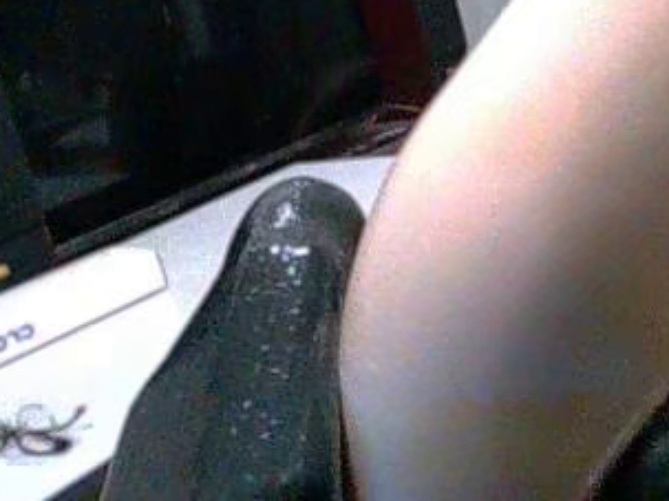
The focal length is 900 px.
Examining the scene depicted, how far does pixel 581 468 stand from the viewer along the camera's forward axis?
0.062 m

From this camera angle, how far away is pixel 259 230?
80mm

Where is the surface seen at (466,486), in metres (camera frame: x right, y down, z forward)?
(0.009, 0.016, 0.063)

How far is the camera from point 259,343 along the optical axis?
6.6 cm

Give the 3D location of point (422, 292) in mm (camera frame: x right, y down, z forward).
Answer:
(6, 3, 60)

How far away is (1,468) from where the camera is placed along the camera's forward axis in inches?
35.91

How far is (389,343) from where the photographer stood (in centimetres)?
6.2

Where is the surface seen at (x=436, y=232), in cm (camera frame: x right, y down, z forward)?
(0.7, -0.1, 6.0)

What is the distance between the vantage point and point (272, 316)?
68 millimetres

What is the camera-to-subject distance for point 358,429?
0.065m

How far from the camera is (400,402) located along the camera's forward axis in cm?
6.2

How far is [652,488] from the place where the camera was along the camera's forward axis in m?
0.060
